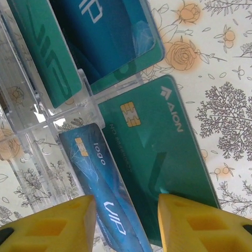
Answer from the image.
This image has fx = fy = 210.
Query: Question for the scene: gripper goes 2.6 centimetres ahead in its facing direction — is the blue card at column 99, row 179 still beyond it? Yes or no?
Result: no
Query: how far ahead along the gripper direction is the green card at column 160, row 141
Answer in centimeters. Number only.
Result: 0.5
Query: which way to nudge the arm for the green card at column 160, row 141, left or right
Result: right
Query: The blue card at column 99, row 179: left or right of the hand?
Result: left
